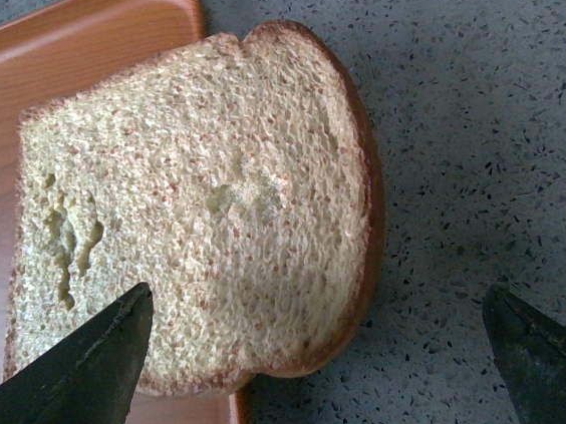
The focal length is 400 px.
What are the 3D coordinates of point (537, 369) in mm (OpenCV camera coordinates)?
(52, 32, 81)

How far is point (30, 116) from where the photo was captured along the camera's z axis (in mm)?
158

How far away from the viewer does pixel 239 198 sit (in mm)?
108

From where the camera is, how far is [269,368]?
0.098 meters

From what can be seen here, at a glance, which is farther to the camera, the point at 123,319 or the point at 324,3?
the point at 324,3

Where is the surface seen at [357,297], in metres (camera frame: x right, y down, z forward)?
(0.017, 0.020, 0.092)

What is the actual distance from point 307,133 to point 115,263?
0.233ft

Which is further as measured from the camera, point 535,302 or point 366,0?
point 366,0

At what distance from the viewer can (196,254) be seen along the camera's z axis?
0.111m

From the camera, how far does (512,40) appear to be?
0.442 feet

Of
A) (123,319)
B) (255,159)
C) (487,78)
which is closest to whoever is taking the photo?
(123,319)

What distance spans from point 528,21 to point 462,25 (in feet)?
0.069

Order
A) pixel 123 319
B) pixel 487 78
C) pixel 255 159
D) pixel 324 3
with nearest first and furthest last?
pixel 123 319
pixel 255 159
pixel 487 78
pixel 324 3

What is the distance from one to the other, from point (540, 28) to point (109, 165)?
15.1cm

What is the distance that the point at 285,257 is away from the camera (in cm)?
10.1

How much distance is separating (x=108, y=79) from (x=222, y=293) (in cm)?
8.5

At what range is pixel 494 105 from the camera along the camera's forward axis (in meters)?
0.132

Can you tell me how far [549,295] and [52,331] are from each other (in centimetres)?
15.3

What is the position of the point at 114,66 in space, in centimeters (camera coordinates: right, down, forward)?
(-7.6, -6.6, 17.9)

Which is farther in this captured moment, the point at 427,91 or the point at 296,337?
the point at 427,91

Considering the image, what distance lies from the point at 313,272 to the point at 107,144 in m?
0.082

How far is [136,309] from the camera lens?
0.296 feet

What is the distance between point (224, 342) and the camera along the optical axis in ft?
0.342
